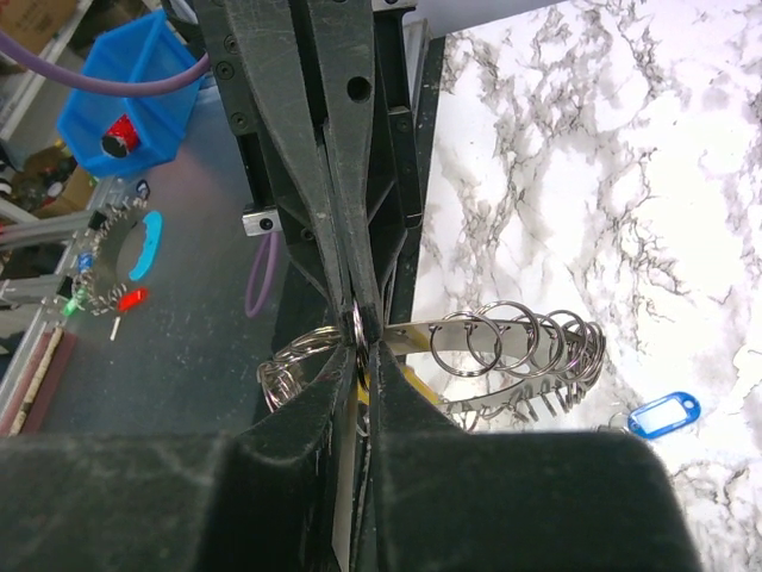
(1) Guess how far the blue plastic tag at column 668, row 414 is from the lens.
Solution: 326 mm
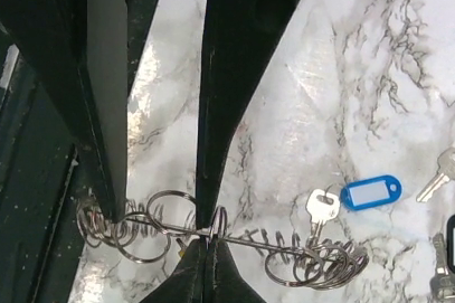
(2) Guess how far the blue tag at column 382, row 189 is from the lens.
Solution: 343 mm
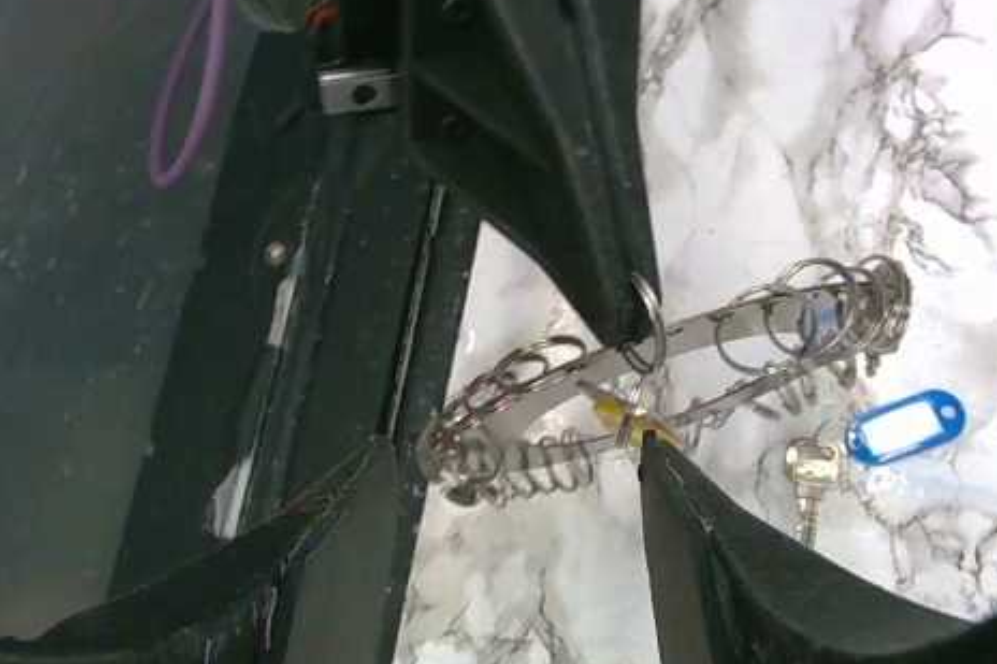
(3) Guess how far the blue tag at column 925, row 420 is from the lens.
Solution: 347 mm
